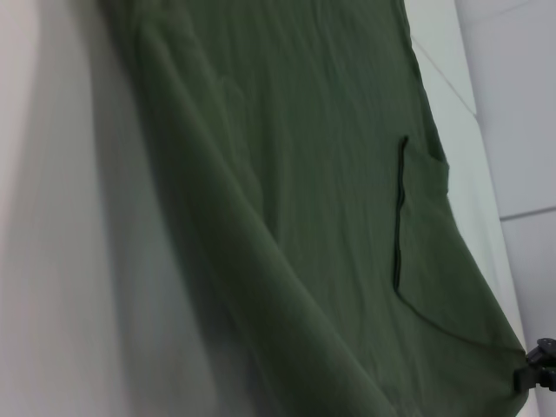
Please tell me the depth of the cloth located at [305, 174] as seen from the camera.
361 mm
